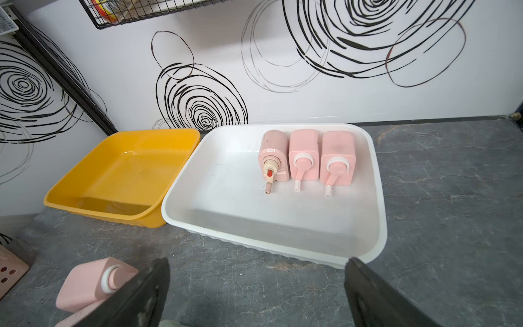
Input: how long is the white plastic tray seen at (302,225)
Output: 357 mm
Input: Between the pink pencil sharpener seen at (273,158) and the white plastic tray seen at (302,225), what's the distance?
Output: 121 mm
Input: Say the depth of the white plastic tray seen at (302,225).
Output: 319 mm
